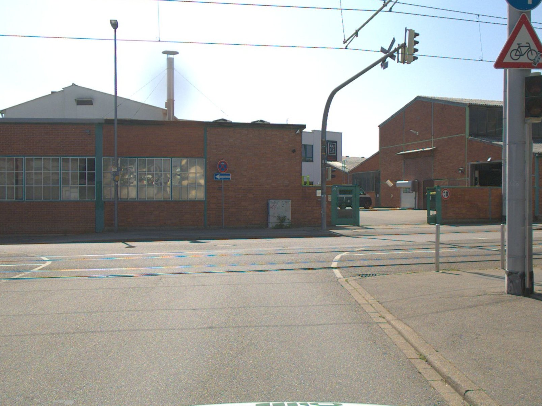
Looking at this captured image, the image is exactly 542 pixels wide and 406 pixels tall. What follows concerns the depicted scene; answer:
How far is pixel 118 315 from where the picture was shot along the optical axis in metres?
6.65

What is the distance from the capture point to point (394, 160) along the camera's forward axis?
158ft

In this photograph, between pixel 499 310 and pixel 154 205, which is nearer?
pixel 499 310

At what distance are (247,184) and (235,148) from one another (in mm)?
1831

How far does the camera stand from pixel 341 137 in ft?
253

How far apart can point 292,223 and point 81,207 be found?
1039 centimetres

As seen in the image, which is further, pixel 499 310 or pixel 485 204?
pixel 485 204

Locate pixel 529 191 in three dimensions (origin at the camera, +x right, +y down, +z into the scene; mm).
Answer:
(15622, -647, 33102)

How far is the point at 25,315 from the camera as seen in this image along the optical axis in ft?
21.6

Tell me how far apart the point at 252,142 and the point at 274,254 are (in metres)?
14.7

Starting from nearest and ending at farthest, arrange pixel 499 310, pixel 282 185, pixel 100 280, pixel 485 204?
pixel 499 310
pixel 100 280
pixel 282 185
pixel 485 204

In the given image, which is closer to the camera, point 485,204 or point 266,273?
point 266,273

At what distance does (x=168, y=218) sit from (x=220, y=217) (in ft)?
8.39

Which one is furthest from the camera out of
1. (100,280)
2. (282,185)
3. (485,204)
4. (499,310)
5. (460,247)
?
(485,204)

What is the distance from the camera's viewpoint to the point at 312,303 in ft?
24.6

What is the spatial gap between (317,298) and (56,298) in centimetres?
372

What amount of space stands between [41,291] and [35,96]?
37.7 meters

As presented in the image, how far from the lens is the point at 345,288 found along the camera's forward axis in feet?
28.7

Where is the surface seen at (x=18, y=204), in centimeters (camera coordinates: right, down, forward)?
(-1190, 5, 2569)

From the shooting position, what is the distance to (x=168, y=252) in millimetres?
14296

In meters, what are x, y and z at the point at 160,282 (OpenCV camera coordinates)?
(-1.87, 1.28, 9.26)

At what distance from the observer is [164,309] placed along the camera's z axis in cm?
702

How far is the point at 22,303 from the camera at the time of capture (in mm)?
7372
